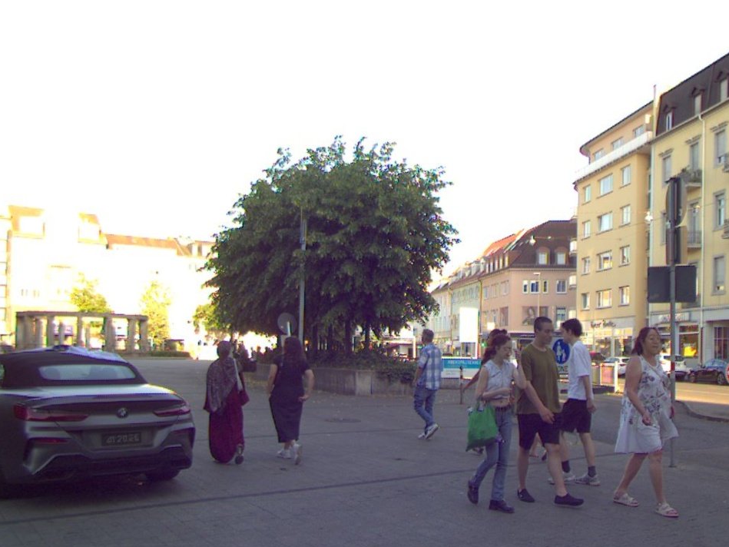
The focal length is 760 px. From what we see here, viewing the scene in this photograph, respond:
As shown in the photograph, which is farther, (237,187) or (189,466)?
(237,187)

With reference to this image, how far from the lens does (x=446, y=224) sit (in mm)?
21544

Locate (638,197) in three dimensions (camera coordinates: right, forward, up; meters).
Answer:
(21.63, 59.37, 5.71)

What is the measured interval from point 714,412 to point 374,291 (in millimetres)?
9398

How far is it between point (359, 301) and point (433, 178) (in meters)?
4.28

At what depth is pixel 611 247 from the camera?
62.3 meters

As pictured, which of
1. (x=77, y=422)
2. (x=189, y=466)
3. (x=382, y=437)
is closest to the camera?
(x=77, y=422)

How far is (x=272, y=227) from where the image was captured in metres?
23.3

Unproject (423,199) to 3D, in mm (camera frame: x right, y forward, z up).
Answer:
(1661, 21172, 1958)

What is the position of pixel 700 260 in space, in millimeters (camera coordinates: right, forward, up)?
(22321, 49562, 868)

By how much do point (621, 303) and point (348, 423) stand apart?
51.8m

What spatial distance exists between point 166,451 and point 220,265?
20564 millimetres

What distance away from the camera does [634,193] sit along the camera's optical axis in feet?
195

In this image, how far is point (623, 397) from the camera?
23.9 feet

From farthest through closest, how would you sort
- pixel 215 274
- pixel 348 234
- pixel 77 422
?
1. pixel 215 274
2. pixel 348 234
3. pixel 77 422

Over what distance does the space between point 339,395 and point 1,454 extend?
12428 millimetres

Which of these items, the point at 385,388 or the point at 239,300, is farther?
the point at 239,300

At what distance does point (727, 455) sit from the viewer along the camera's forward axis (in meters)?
10.5

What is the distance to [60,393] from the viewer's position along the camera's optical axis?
696cm

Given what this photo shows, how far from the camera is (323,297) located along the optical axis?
22549mm

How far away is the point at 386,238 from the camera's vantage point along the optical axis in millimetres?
20824

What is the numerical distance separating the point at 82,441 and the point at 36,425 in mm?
412

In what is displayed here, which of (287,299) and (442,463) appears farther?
(287,299)
